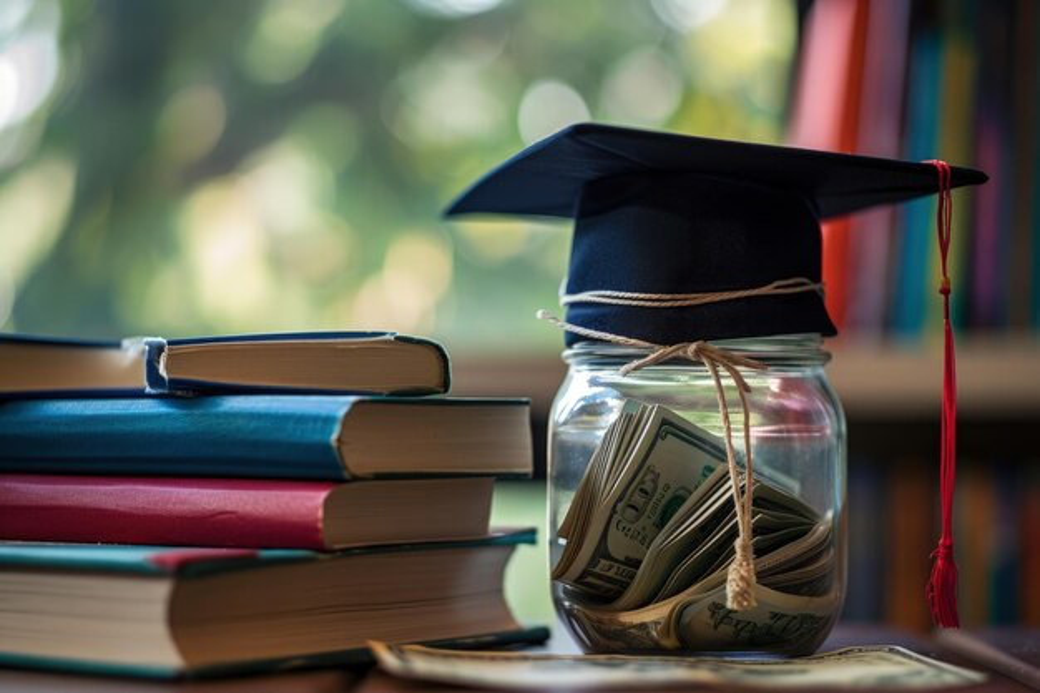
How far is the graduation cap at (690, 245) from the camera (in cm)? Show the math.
Edges: (444, 215), (937, 174)
Physical span ≈ 16.5 cm
Span in pixels = √((937 - 444)² + (215 - 174)²) = 495 px
Focal length ≈ 2360 px
Depth = focal length × physical span / span in pixels = 2360 × 16.5 / 495 = 78.7 cm
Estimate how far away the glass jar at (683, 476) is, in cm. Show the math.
Edges: (717, 341), (717, 652)
Physical span ≈ 10.6 cm
Span in pixels = 652 - 341 = 311 px
Depth = focal length × physical span / span in pixels = 2360 × 10.6 / 311 = 80.4 cm
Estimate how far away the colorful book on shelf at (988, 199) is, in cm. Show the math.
Edges: (990, 0), (980, 328)
Physical span ≈ 15.8 cm
Span in pixels = √((990 - 980)² + (328 - 0)²) = 328 px
Depth = focal length × physical span / span in pixels = 2360 × 15.8 / 328 = 113.7 cm
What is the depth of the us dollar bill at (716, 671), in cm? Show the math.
Edges: (379, 667), (984, 675)
Physical span ≈ 18.4 cm
Span in pixels = √((984 - 379)² + (675 - 667)²) = 605 px
Depth = focal length × physical span / span in pixels = 2360 × 18.4 / 605 = 71.8 cm
